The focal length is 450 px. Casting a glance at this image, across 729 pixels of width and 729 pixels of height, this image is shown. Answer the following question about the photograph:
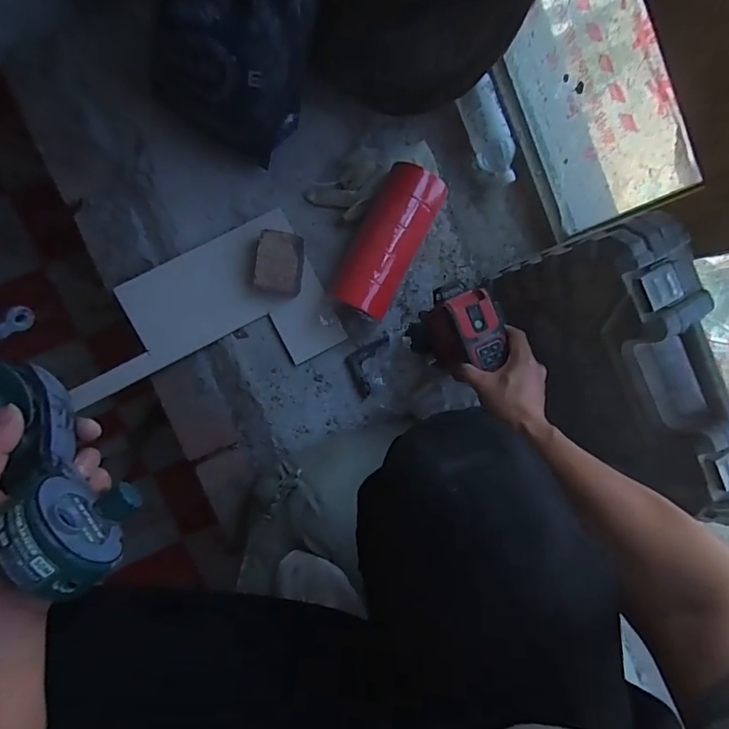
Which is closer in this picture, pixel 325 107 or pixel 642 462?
pixel 642 462

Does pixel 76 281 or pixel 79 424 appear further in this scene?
pixel 76 281

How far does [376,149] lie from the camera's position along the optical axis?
75.3cm

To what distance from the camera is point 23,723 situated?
260 mm

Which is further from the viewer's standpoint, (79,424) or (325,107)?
(325,107)

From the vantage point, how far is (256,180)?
0.739m

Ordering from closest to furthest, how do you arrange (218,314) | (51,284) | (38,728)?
(38,728) → (218,314) → (51,284)

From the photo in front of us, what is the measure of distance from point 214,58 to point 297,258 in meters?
0.275

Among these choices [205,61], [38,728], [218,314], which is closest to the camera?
[38,728]

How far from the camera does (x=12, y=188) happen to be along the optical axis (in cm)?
115.0

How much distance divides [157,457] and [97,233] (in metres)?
0.643

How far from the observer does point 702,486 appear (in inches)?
20.06

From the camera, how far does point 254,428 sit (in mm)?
777

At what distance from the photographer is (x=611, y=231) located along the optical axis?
0.492 meters

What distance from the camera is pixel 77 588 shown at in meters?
0.257

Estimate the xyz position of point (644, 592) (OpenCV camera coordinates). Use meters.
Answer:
(0.215, 0.175, 0.342)

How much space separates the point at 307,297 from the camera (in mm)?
750

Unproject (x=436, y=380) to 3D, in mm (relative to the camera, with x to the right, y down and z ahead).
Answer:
(125, 27, 776)

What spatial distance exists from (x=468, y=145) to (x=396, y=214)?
194 mm

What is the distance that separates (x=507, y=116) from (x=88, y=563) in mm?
831

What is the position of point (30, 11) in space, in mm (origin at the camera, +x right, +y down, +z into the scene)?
(-474, -502, 633)

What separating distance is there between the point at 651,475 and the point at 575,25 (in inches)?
23.39

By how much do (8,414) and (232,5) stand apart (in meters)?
0.486
